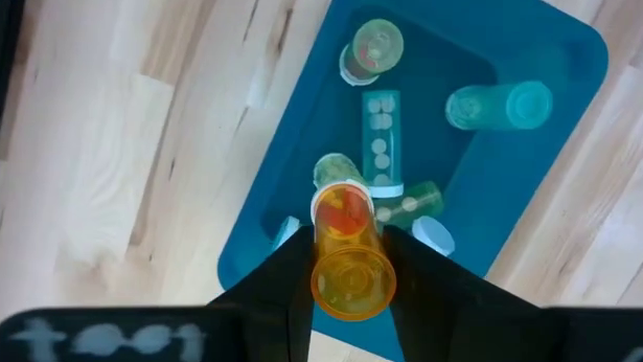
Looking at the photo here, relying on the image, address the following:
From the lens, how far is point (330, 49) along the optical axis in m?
0.20

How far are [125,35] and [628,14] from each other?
31.1cm

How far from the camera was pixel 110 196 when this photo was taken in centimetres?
22.4

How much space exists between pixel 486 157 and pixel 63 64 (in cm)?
26.9

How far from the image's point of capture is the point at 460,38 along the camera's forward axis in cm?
20.4

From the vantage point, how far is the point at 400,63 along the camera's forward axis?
8.37 inches

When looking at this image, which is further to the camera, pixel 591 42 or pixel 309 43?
pixel 309 43

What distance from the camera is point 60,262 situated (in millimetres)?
232

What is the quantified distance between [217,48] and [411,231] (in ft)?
0.54

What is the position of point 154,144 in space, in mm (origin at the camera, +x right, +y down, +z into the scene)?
(-108, -23, 218)

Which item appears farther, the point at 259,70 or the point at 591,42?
the point at 259,70

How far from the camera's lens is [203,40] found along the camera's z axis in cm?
20.6

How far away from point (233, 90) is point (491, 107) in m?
0.15

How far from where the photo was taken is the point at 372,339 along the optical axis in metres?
0.18

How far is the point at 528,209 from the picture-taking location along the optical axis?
0.23 metres

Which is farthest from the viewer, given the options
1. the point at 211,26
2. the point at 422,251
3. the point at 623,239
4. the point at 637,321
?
the point at 623,239

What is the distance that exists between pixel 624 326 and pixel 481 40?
0.20m

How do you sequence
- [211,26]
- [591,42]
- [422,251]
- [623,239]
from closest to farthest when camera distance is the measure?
[422,251] < [591,42] < [211,26] < [623,239]

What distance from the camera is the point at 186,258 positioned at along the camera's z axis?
0.770ft

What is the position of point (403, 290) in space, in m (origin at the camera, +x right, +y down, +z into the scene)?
(0.020, 0.027, 0.082)

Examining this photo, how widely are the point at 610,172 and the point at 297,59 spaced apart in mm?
225

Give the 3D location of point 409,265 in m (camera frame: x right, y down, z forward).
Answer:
(0.020, 0.019, 0.078)
